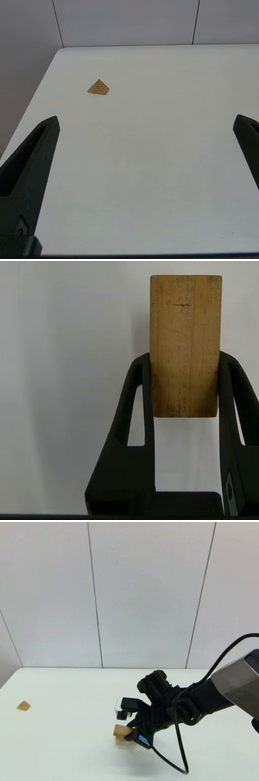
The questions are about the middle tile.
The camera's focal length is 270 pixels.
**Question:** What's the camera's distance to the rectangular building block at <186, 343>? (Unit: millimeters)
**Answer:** The distance from the camera to the rectangular building block at <186, 343> is 122mm.

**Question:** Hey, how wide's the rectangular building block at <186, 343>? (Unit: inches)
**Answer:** From the image, the width of the rectangular building block at <186, 343> is estimated at 1.3in.

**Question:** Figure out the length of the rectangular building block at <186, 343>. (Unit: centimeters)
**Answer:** The maximum extent of the rectangular building block at <186, 343> is roughly 6.6cm.

